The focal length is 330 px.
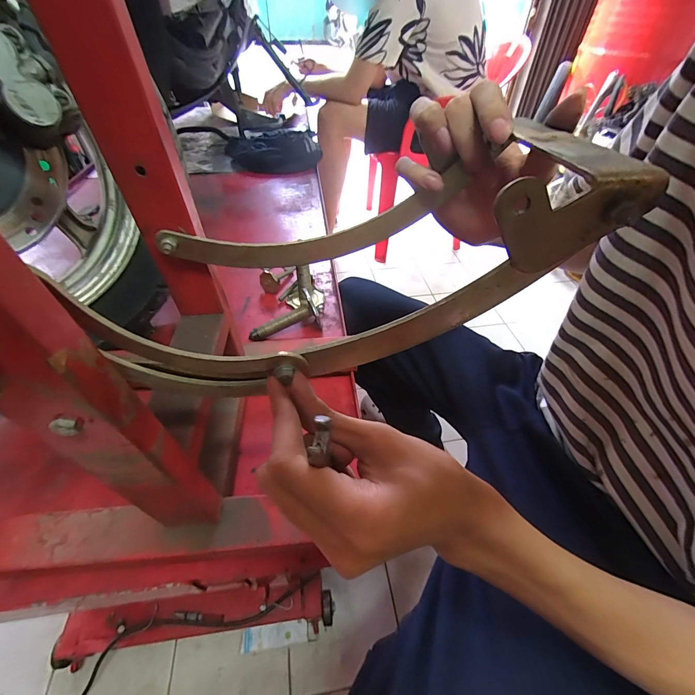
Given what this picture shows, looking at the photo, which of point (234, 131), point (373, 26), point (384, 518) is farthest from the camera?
point (234, 131)

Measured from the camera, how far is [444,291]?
4.490 ft

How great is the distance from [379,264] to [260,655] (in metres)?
1.324

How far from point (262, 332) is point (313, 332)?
2.61 inches

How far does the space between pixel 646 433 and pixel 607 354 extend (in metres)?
0.080

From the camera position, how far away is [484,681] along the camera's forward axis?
223mm

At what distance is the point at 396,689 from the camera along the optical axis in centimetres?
22.4

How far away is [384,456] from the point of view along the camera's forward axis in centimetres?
16.5

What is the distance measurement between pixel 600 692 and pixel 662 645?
84 mm

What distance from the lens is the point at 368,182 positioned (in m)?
1.767

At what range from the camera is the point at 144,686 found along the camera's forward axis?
1.826 ft

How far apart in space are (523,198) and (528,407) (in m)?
0.378

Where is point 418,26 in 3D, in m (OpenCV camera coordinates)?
(0.219, -0.988, 1.010)

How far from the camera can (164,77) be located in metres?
0.485

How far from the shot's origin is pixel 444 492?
6.56 inches

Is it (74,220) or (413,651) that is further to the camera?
(74,220)

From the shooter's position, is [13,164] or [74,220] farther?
[74,220]

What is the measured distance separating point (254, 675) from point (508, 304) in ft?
3.991

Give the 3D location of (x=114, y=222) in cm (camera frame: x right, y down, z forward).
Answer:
(-26.6, -14.3, 37.6)

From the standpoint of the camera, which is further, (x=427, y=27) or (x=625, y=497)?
(x=427, y=27)

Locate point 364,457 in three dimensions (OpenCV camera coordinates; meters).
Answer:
(0.009, 0.056, 0.168)

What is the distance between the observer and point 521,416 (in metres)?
0.425

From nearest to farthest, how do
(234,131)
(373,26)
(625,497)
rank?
1. (625,497)
2. (373,26)
3. (234,131)
